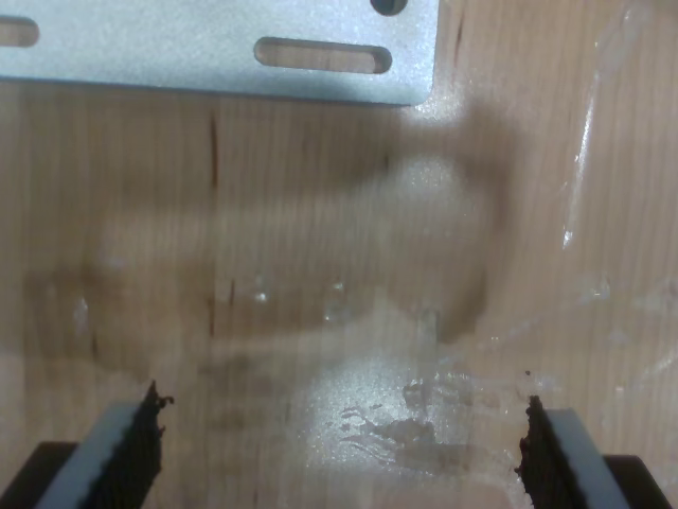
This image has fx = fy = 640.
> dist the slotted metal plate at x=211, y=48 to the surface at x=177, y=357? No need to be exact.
About 7 centimeters, straight-line.
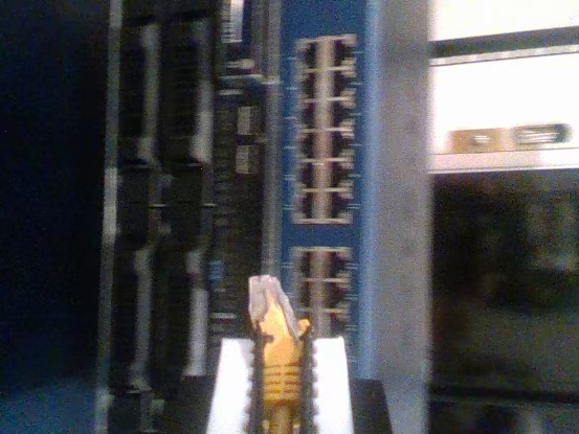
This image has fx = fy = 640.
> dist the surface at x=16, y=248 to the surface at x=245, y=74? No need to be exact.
About 19 centimeters, straight-line.
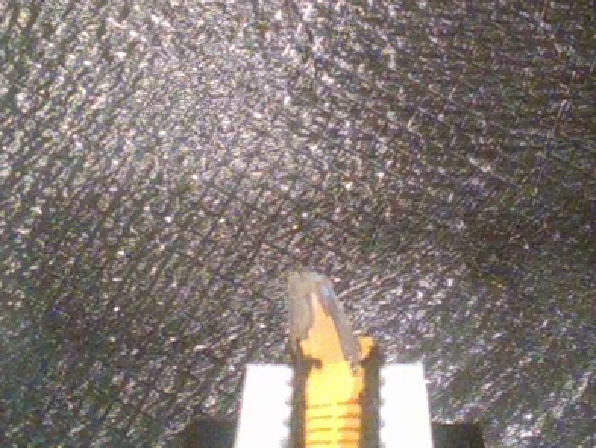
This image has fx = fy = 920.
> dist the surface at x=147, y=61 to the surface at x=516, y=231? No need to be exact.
About 15 centimeters, straight-line.
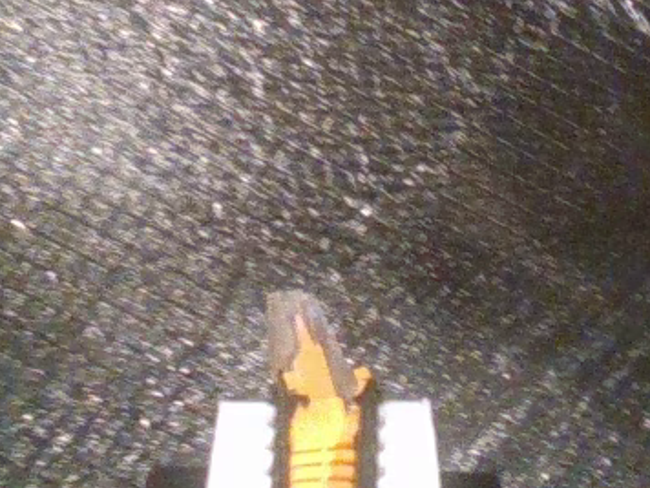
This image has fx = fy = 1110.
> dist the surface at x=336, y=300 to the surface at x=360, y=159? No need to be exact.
About 5 centimeters, straight-line.
